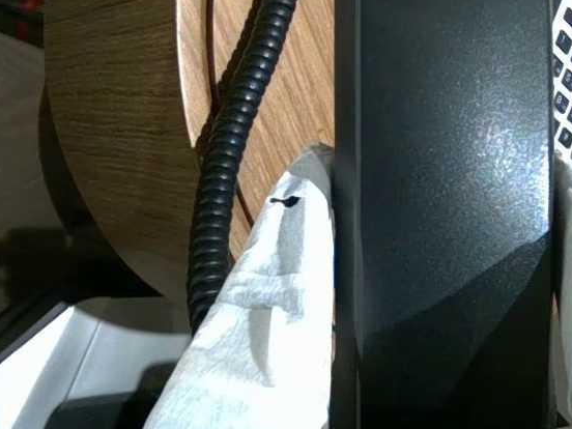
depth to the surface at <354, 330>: 3.7 inches
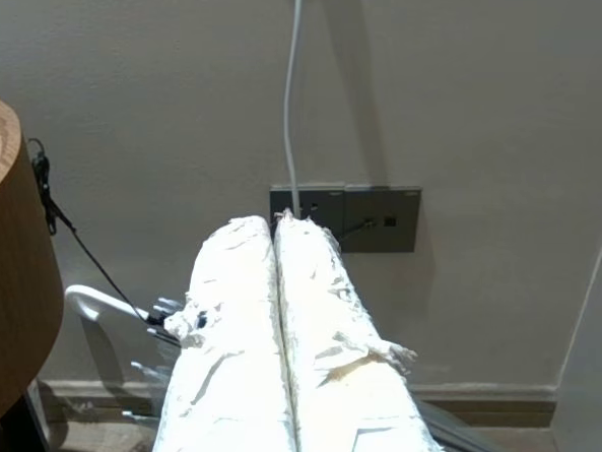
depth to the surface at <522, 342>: 36.6 inches
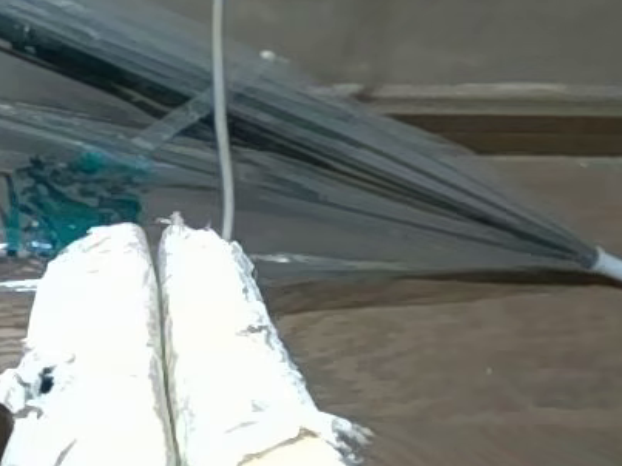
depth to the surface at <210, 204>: 29.2 inches
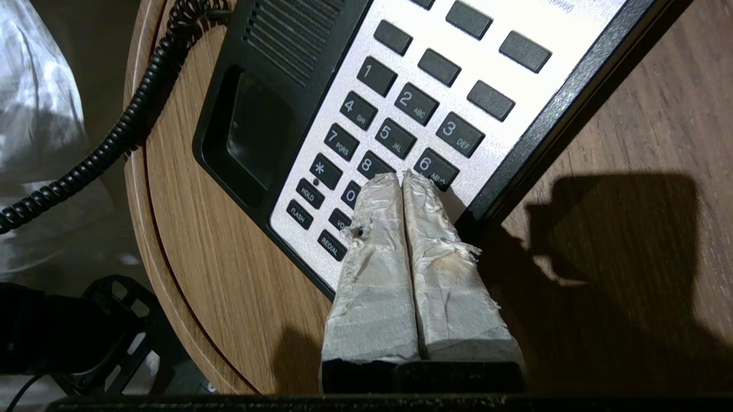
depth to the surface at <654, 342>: 5.6 inches
